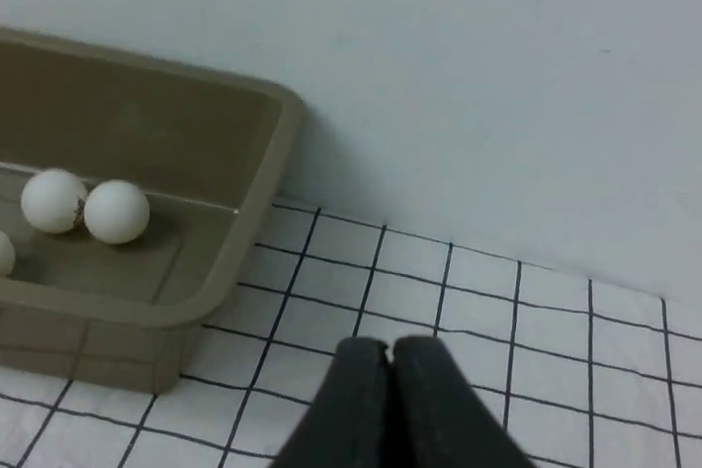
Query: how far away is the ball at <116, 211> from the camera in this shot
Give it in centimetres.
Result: Somewhere near 54.8 centimetres.
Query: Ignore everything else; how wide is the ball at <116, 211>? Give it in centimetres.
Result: Something like 3.9 centimetres.
